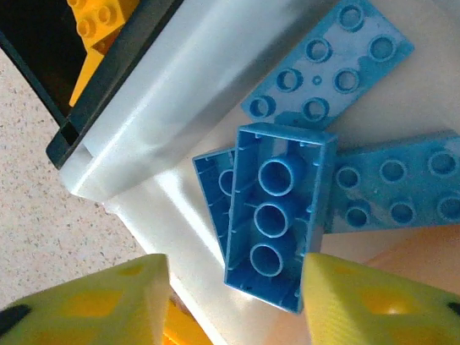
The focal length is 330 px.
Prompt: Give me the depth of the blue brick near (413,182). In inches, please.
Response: That's 4.8 in.

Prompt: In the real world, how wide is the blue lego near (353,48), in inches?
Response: roughly 1.2 in

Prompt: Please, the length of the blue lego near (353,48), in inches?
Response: That's around 2.2 in.

